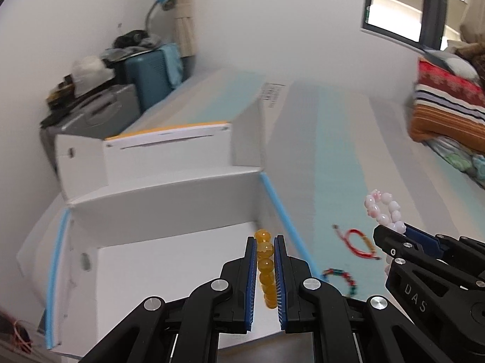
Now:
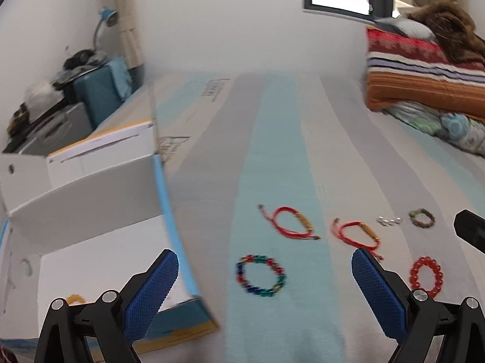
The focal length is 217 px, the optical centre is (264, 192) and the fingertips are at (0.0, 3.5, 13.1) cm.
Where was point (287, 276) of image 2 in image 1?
[358, 287]
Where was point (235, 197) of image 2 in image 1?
[313, 215]
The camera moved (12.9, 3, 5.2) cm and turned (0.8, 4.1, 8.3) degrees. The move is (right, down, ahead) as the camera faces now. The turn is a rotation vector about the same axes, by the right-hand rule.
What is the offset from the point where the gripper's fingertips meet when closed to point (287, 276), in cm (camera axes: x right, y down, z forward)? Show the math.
Match in image 1: (358, 287)
Lens distortion: too large to triangulate
Depth by eye ≈ 27.9 cm
Right of the camera ≈ 3.2 cm
Down from the camera ≈ 11.4 cm
Offset = (right, down, depth) - fingertips = (3.2, 11.4, 27.9) - (0.0, 3.5, 13.1) = (3.2, 7.9, 14.8) cm
Between the fingers? no
